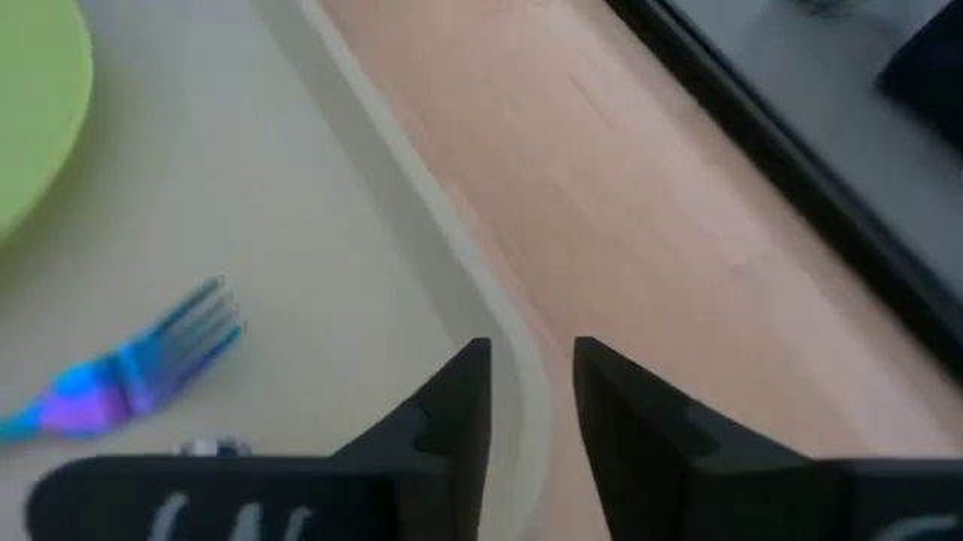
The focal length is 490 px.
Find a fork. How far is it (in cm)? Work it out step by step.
Position in the image: (128, 368)
Edges: (107, 354), (145, 415)
Span in pixels = sqrt((145 - 107)^2 + (415 - 354)^2) = 72 px
Physical span ≈ 2.0 cm
Depth = focal length * physical span / span in pixels = 490 * 2.0 / 72 = 13.6 cm
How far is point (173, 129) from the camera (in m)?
0.19
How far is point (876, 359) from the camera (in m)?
0.19
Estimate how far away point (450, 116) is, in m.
0.23
